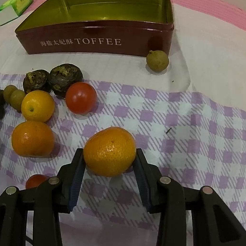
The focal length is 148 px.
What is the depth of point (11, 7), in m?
0.290
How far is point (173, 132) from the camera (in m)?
0.131
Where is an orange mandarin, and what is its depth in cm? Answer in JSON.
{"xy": [110, 151], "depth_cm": 9.7}
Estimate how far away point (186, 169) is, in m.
0.107
